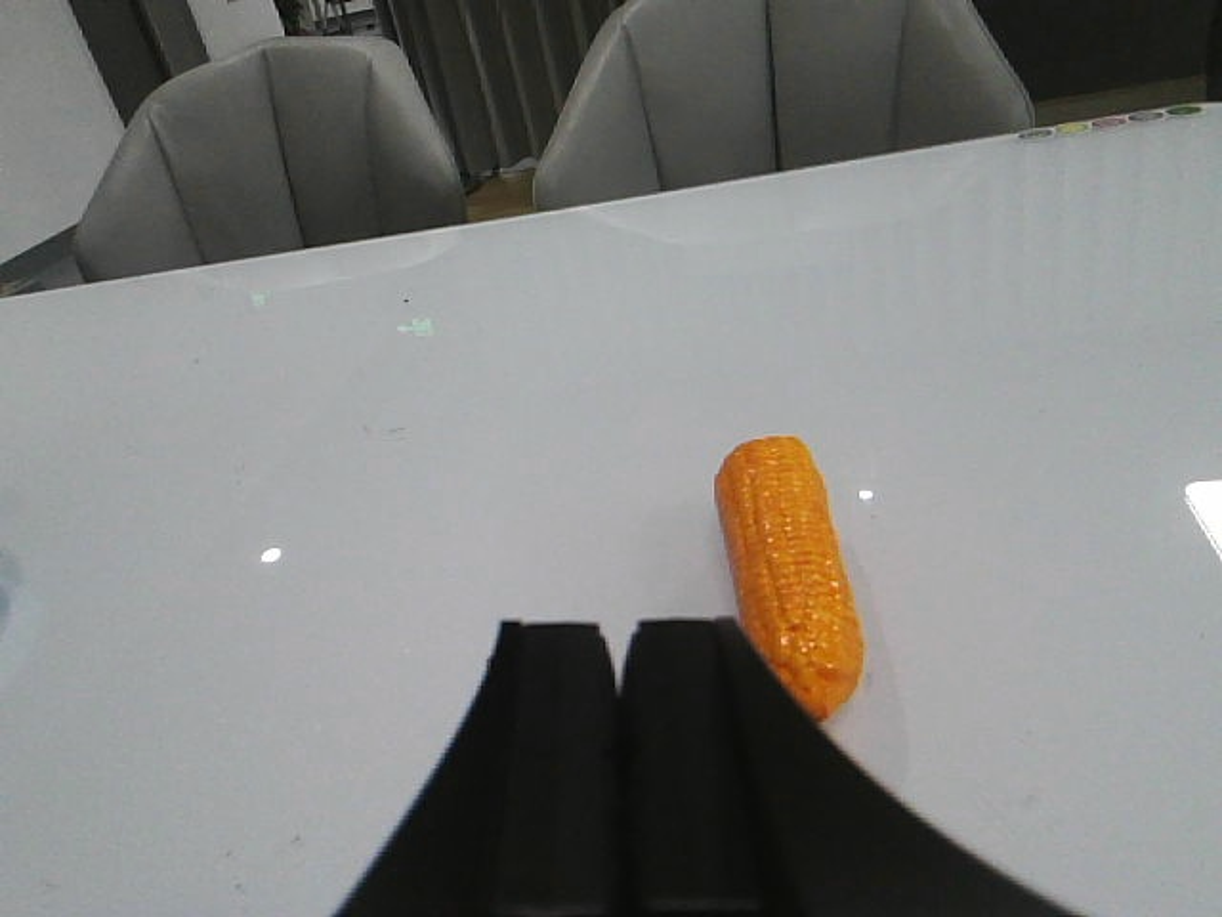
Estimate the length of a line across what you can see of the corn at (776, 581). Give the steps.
Real size: about 3.8 cm
Edge pixels: (737, 592), (843, 565)
Apparent size = sqrt((843 - 737)^2 + (592 - 565)^2) = 109 px
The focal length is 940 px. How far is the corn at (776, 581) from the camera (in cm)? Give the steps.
Depth = focal length * real size / apparent size = 940 * 3.8 / 109 = 32.8 cm
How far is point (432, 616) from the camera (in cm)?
40.1
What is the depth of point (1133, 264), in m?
0.554
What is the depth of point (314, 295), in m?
0.805
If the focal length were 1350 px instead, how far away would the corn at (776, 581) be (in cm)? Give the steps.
Depth = focal length * real size / apparent size = 1350 * 3.8 / 109 = 47.1 cm
